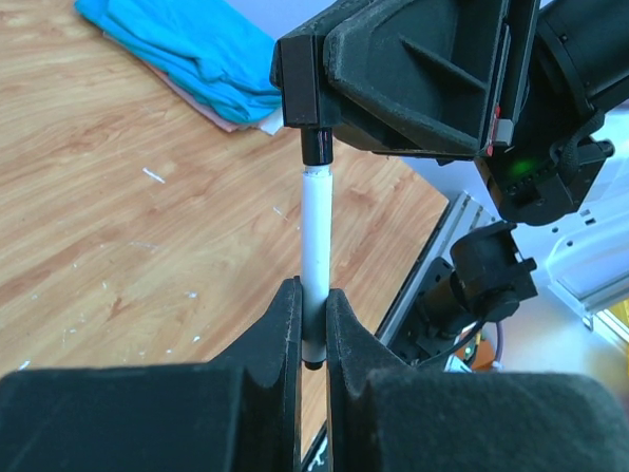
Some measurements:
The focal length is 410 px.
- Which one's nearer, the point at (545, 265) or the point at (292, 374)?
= point at (292, 374)
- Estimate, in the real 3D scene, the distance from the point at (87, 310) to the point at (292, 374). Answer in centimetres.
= 31.9
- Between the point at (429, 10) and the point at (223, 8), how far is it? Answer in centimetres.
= 61.2
